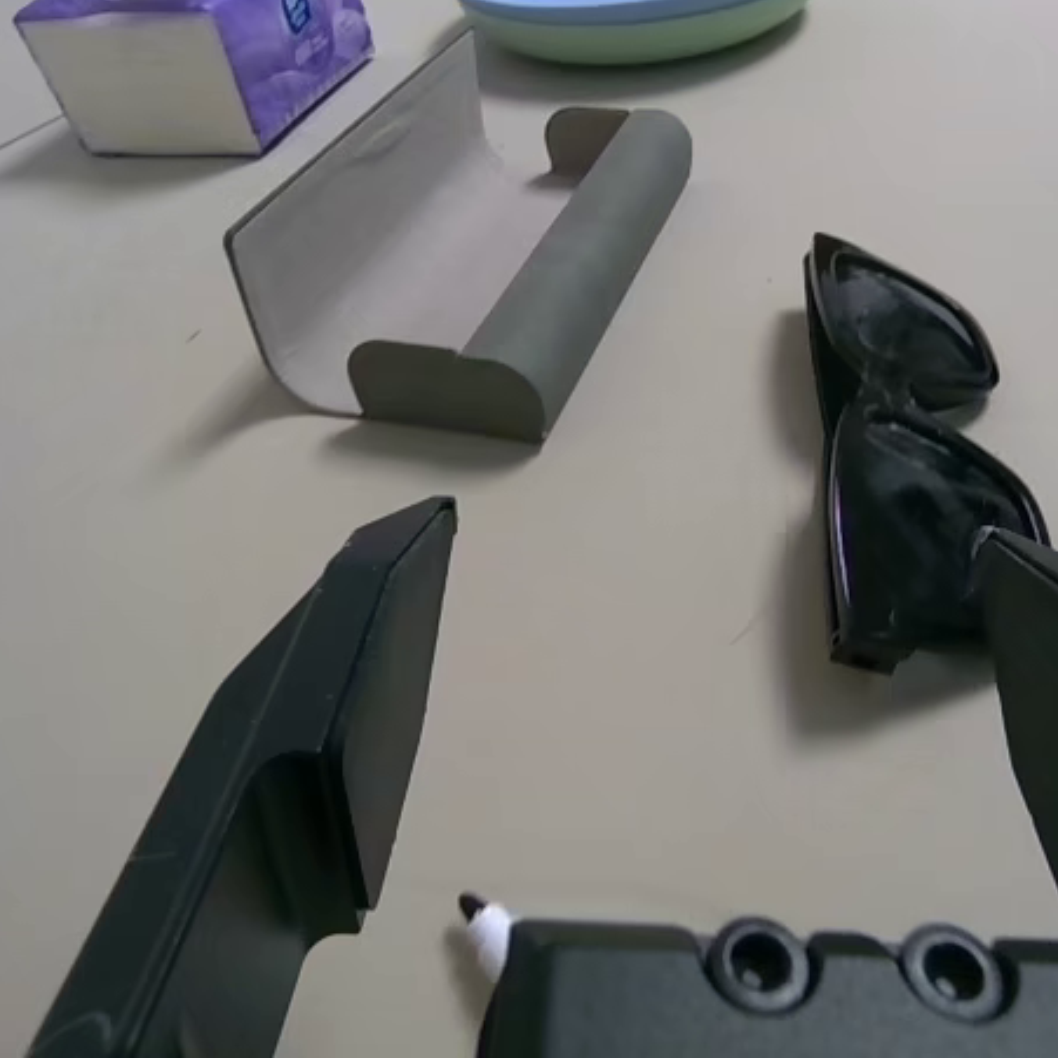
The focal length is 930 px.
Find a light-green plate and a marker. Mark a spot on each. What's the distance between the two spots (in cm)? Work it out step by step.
Light-green plate: at (632, 43), depth ≈ 40.3 cm
Marker: at (486, 918), depth ≈ 15.2 cm
Gap in the image plane ≈ 27.3 cm
Depth gap = 40.3 - 15.2 = 25.1 cm
Distance = sqrt(gap in the image plane^2 + depth gap^2) = sqrt(27.3^2 + 25.1^2) = 37.1 cm
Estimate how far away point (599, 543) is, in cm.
21.7
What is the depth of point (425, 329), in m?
0.286
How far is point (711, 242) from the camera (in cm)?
30.7
